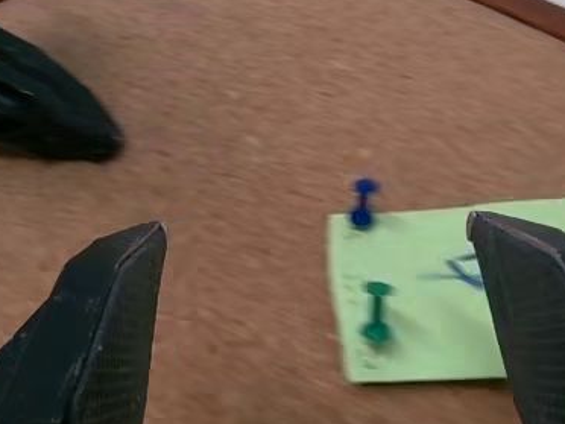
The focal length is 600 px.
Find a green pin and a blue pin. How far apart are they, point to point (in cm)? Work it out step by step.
Green pin: pixel (377, 330), depth ≈ 14.6 cm
Blue pin: pixel (363, 219), depth ≈ 16.9 cm
Offset in the image plane ≈ 2.5 cm
Depth offset = 16.9 - 14.6 = 2.3 cm
Straight-line distance = √(offset in the image plane² + depth offset²) = √(2.5² + 2.3²) = 3.4 cm
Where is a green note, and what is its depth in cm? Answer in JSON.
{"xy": [416, 251], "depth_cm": 16.5}
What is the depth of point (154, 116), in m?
0.21
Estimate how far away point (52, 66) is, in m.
0.19
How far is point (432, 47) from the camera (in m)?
0.23
